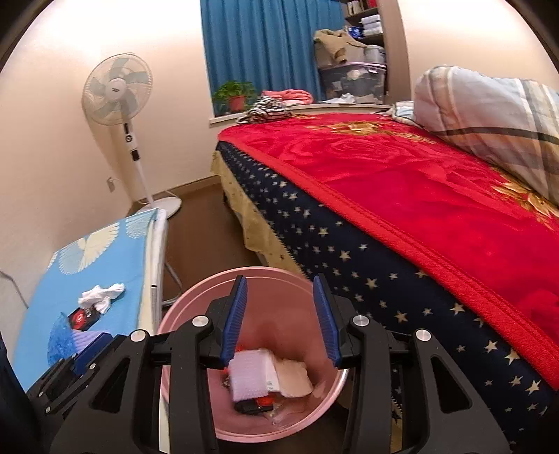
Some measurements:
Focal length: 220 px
**Question:** From the camera, how far is the white paper at (293, 379)? No need to be exact. Say it as you would aloud.
**Answer:** Three hundred forty-three millimetres.

**Question:** In terms of distance to the camera, which is greater: the red blanket at (402, 182) or the spot at pixel (288, 170)?
**Answer:** The spot at pixel (288, 170).

**Question:** What distance separates the spot at pixel (431, 280) from the camera? No need to be exact. Say it as you would aloud.
**Answer:** One hundred twenty-three millimetres.

**Question:** If I drew a straight line from the red blanket at (402, 182) to the white paper at (293, 379), how long would it be? No need to be exact. Say it as you would aloud.
**Answer:** Three hundred eighty-seven millimetres.

